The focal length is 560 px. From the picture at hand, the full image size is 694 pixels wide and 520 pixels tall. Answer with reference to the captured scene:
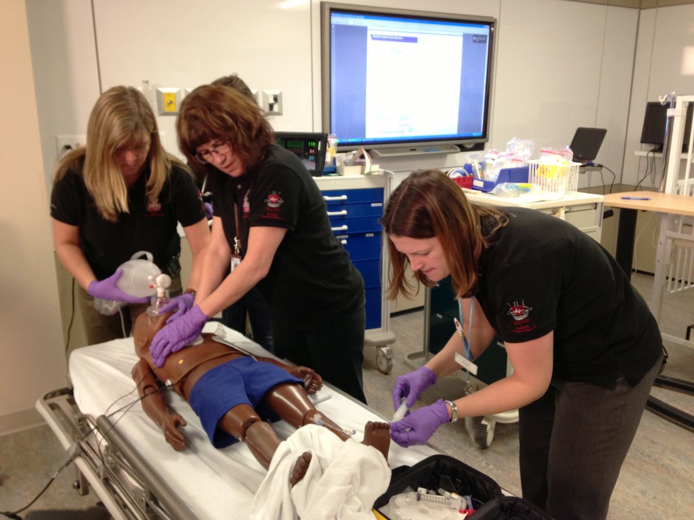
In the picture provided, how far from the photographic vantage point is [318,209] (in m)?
1.57

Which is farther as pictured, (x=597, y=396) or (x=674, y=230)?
(x=674, y=230)

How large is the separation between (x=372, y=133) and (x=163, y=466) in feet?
8.75

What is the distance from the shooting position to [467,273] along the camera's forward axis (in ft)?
3.58

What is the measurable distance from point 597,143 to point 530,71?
76cm

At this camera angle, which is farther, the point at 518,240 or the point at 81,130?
the point at 81,130

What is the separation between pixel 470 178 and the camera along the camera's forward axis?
105 inches

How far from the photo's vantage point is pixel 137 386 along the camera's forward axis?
1538 mm

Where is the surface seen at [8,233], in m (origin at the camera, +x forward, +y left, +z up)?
(2.29, 1.38, 0.11)

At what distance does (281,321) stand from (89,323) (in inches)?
32.4

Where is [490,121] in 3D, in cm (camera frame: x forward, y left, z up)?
(403, -103, 99)

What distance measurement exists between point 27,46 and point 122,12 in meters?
0.64

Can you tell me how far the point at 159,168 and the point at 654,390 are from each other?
2.66 meters

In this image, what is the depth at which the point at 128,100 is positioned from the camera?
5.47 ft

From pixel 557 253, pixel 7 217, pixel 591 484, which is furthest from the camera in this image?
pixel 7 217

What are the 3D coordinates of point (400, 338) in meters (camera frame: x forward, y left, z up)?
(3.57, -0.34, -0.50)

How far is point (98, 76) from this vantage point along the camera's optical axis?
266 centimetres

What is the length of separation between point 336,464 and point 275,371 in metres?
0.47

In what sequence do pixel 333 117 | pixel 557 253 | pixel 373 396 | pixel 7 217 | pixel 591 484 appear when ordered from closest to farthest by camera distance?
pixel 557 253
pixel 591 484
pixel 7 217
pixel 373 396
pixel 333 117

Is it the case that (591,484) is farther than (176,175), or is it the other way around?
(176,175)

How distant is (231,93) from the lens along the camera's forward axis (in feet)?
4.67

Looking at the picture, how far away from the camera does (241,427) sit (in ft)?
4.16

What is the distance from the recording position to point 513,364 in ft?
3.77
